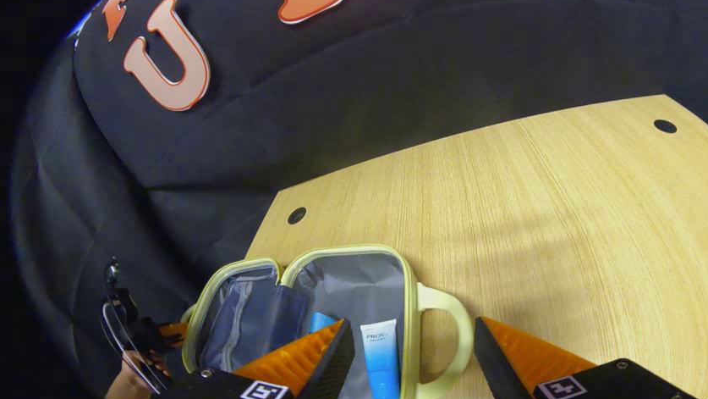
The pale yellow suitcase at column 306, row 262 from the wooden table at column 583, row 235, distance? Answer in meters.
0.385
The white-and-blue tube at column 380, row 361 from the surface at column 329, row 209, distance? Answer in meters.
0.363
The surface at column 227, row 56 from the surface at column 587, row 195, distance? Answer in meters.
0.641
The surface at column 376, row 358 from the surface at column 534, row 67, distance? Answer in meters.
0.531
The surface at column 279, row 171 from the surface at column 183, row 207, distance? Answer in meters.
0.349
